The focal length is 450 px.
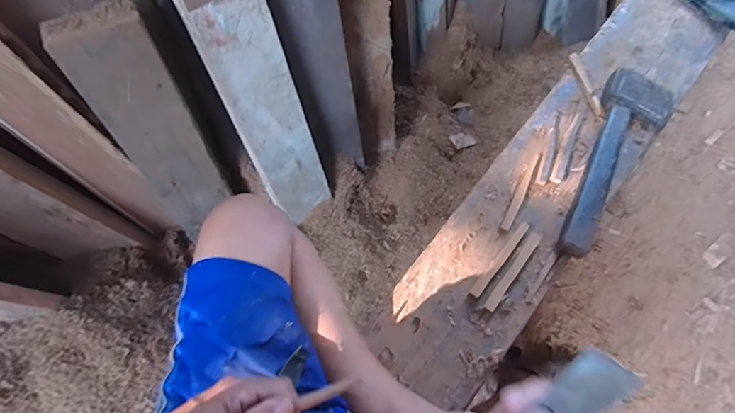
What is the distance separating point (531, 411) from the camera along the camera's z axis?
0.781ft

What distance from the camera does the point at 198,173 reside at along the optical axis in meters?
0.87

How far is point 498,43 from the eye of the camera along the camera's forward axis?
1.33 m

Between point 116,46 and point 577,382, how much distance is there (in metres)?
0.69

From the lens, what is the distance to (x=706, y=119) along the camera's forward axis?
1.32 meters

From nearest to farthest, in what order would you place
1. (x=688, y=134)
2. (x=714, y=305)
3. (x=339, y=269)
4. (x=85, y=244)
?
(x=85, y=244), (x=339, y=269), (x=714, y=305), (x=688, y=134)

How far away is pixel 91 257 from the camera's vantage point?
36.45 inches

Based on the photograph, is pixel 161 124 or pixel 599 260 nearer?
pixel 161 124

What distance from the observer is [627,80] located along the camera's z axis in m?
0.71

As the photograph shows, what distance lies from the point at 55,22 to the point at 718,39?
1049 mm

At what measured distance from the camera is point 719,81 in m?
1.33

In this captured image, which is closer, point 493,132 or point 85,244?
point 85,244

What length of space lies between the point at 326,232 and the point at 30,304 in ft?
1.87

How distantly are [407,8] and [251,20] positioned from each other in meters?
0.49

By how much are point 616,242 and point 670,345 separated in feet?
0.97

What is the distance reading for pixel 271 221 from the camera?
0.60 m

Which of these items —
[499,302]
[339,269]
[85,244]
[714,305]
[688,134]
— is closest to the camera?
[499,302]

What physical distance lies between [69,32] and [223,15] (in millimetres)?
207

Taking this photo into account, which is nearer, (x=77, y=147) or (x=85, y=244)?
(x=77, y=147)

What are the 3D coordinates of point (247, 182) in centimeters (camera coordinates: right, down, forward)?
(-25.9, -5.3, 98.4)

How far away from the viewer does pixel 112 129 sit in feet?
2.37

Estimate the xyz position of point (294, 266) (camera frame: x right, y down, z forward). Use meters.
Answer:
(-0.094, 0.077, 0.590)

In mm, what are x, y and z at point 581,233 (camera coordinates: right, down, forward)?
(307, 38, 629)
